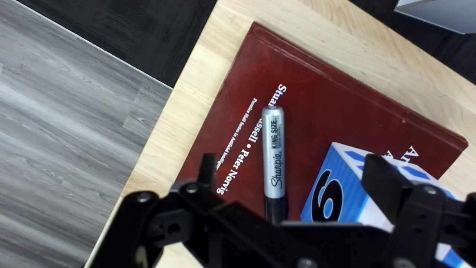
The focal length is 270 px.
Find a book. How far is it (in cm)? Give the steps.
Pixel: (337, 111)
Edges: (288, 214), (361, 82)
Size in the image = sqrt((361 - 288)^2 + (214 - 82)^2) = 151 px
Physical size: about 15.5 cm
Distance = focal length * physical size / size in the image = 270 * 15.5 / 151 = 27.7 cm
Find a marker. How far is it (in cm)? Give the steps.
Pixel: (273, 112)
Edges: (263, 165), (284, 164)
Size in the image = sqrt((284 - 263)^2 + (165 - 164)^2) = 21 px
Physical size: about 2.0 cm
Distance = focal length * physical size / size in the image = 270 * 2.0 / 21 = 25.7 cm
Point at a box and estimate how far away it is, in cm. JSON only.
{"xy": [343, 204], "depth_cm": 21.2}
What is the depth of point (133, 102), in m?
1.195
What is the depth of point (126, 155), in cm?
128.1
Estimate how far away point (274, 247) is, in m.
0.075
